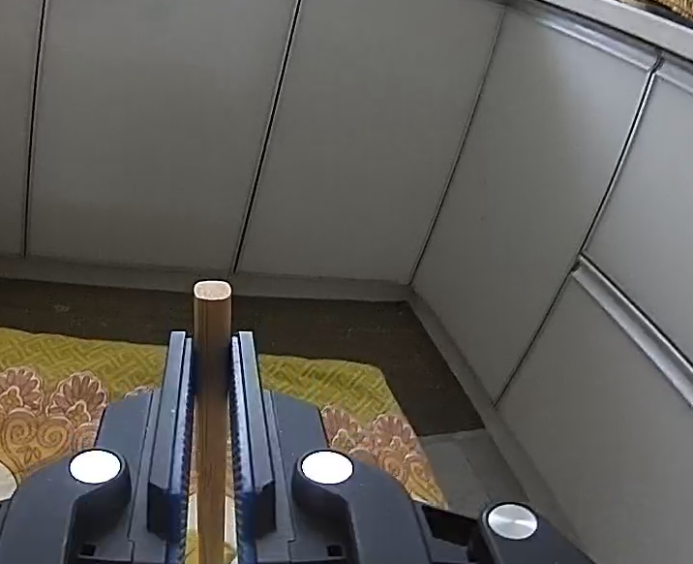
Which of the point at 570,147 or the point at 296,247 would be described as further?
the point at 296,247

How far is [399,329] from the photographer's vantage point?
1325 millimetres

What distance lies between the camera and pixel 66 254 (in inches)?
39.61

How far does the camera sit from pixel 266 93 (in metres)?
0.965

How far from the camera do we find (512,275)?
3.401ft

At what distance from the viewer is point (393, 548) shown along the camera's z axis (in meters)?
0.072

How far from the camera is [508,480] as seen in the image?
3.395ft

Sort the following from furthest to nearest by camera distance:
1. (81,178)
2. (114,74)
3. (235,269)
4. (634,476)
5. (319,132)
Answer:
(235,269)
(319,132)
(81,178)
(114,74)
(634,476)

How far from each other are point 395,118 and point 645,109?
1.565 feet

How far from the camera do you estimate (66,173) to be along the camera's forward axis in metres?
0.916

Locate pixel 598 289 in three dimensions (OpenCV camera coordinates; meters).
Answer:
(0.387, 0.020, 0.856)

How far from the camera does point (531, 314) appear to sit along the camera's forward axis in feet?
3.245

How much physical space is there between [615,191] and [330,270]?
2.025 ft

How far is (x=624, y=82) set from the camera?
2.601ft

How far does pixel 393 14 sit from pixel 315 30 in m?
0.147

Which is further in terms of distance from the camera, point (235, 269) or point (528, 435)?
point (235, 269)

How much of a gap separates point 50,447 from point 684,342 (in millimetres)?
744

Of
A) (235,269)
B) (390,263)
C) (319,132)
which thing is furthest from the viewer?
(390,263)

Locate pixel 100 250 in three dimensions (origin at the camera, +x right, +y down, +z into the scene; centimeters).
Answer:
(-44.8, -5.3, 102.6)

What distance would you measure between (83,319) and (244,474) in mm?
1040

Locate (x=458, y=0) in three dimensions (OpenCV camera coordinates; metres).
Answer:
(0.222, -0.494, 0.986)

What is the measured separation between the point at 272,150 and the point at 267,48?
18.7 cm

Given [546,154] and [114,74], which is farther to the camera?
[546,154]
